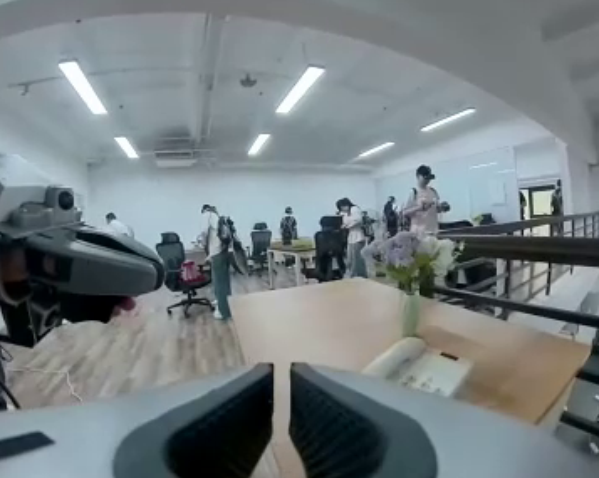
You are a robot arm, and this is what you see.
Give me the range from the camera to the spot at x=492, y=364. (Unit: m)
That's 0.495 meters.

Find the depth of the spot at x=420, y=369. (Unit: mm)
It's roughly 451 millimeters from the lens.

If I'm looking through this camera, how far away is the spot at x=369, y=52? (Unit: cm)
Depth: 304.9 centimeters.

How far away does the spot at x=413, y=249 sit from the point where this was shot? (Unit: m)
0.657 meters or so.

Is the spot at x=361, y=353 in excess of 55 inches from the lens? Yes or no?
no

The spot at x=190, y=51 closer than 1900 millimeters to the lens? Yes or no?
no

